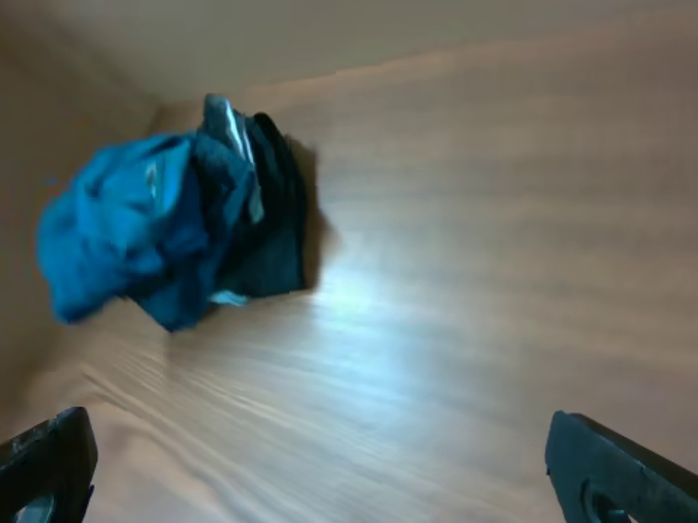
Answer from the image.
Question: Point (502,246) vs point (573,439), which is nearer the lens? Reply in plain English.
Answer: The closer one is point (573,439).

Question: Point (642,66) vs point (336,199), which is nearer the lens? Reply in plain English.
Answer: The closer one is point (642,66).

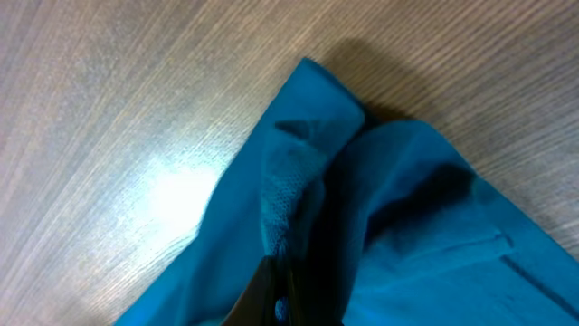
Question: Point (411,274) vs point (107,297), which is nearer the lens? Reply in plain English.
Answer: The closer one is point (411,274).

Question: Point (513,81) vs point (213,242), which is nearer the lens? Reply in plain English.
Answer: The closer one is point (513,81).

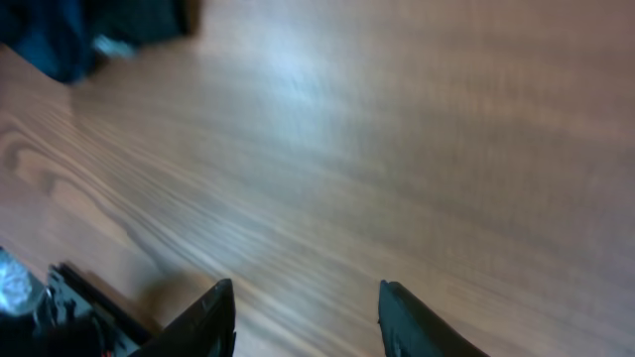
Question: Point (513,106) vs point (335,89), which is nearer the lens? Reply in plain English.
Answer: The closer one is point (513,106).

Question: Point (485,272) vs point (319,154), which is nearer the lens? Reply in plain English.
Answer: The closer one is point (485,272).

